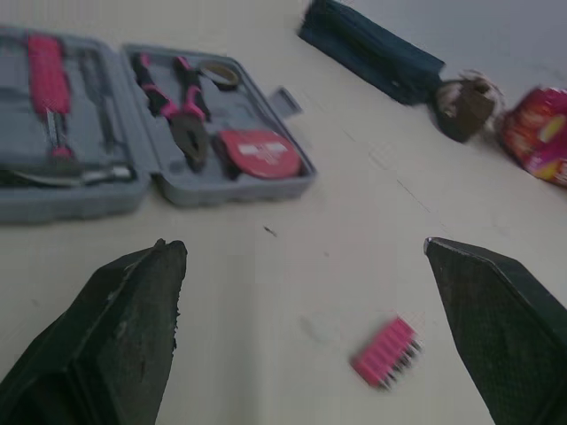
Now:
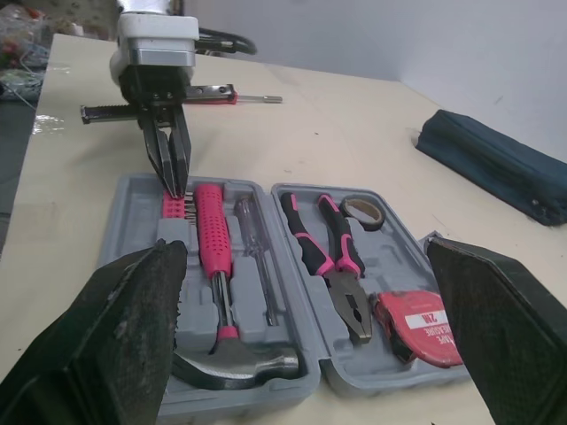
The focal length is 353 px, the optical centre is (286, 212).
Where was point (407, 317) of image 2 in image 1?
[240, 146]
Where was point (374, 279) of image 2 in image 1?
[219, 124]
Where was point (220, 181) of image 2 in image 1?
[58, 36]
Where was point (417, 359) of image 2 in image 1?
[245, 175]
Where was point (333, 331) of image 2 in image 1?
[169, 156]
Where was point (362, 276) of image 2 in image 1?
[208, 120]
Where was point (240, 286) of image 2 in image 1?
[76, 121]
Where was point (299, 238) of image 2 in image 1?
[146, 89]
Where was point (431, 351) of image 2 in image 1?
[258, 168]
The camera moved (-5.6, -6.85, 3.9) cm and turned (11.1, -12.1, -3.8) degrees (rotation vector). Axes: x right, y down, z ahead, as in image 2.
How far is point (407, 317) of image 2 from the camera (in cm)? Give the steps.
Same point in image 1: (240, 146)
Lens distortion: small
Without the rotation = (240, 146) rotated by (-11.1, 12.1, 3.8) degrees = (317, 215)
Disparity in y = 215 − 317 = -102 px
Pixels from centre = 215 − 212 = 3 px
Depth = (focal length × move down − pixels from centre × move ahead) ÷ disparity = (353 × (-6.85) − 3 × 3.9) ÷ (-102) = (-2418.05 − 11.7) ÷ (-102) = -2429.75 ÷ (-102) = 23.8 cm
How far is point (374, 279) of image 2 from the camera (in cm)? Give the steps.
Same point in image 1: (219, 124)
Lens distortion: small
Without the rotation = (219, 124) rotated by (-11.1, 12.1, 3.8) degrees = (299, 194)
Disparity in y = 194 − 279 = -85 px
Pixels from centre = 194 − 212 = -18 px
Depth = (focal length × move down − pixels from centre × move ahead) ÷ disparity = (353 × (-6.85) − (-18) × 3.9) ÷ (-85) = (-2418.05 − (-70.2)) ÷ (-85) = -2347.85 ÷ (-85) = 27.6 cm
